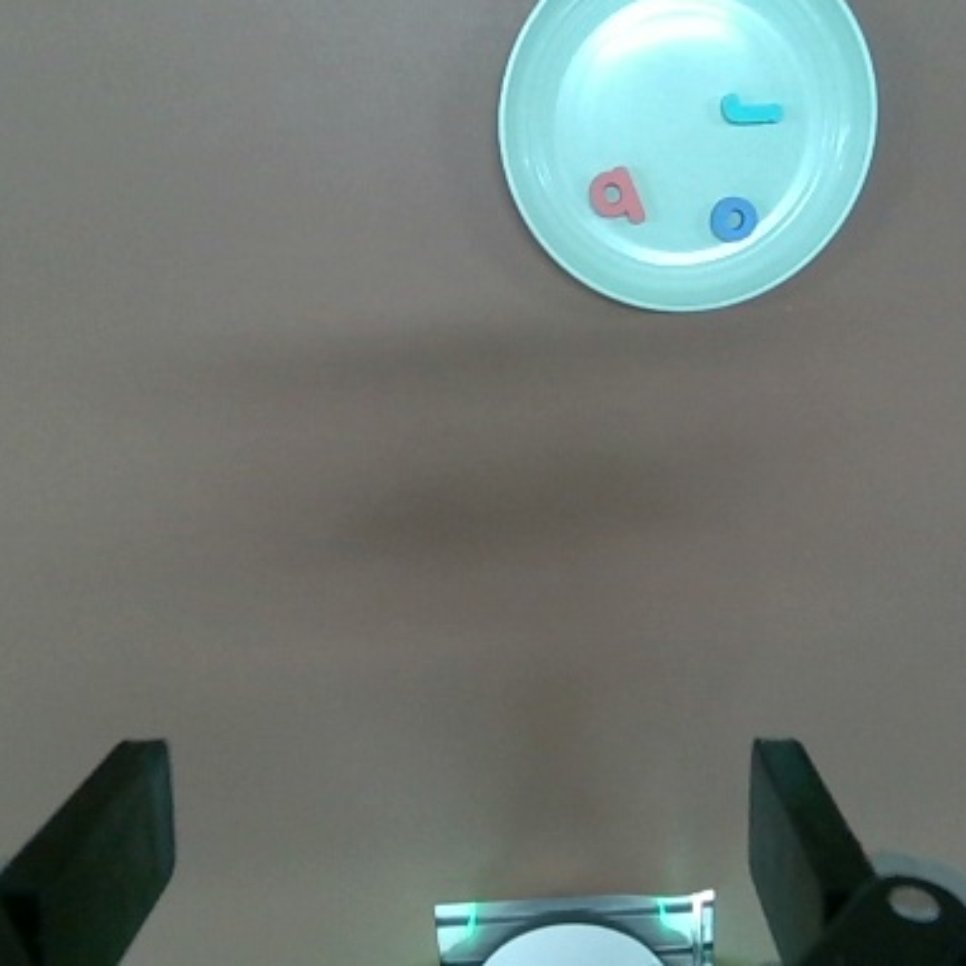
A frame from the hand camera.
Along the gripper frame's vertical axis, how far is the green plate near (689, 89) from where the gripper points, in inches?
up 8 in
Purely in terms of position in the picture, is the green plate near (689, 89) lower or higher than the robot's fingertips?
higher
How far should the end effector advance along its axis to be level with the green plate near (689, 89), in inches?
15 in
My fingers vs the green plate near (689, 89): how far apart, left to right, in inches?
right 4 in
